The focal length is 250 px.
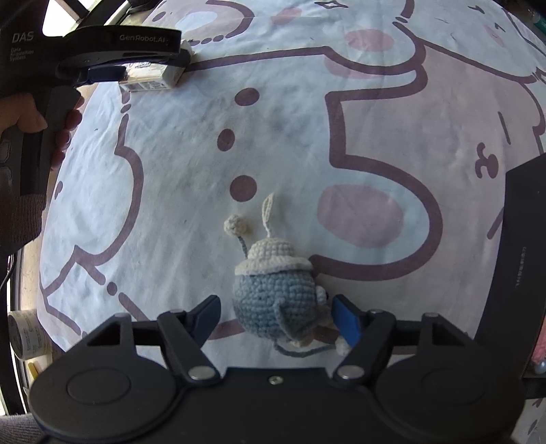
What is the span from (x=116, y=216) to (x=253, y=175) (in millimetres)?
139

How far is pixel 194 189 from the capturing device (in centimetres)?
19.3

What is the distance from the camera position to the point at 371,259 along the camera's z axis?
0.170m

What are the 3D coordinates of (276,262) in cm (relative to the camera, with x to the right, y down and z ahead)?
(-0.1, 1.2, 12.4)

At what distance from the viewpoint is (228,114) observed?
0.195 metres

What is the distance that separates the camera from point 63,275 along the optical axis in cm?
21.5

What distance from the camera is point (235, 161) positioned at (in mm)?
190

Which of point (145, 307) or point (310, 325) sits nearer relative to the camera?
point (310, 325)

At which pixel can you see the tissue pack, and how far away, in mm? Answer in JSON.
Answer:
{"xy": [152, 79], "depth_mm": 190}

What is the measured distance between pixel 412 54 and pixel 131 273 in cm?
33.9

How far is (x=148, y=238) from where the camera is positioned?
0.197m

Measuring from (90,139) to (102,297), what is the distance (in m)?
0.186

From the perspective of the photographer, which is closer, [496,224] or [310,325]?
[310,325]

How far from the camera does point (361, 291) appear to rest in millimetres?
169

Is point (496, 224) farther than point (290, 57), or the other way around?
point (290, 57)

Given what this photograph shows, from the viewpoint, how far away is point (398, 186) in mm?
171

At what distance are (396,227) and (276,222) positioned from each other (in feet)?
0.286

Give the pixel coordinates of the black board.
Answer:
[512,246]

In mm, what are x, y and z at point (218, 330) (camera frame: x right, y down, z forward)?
(-45, 71, 181)
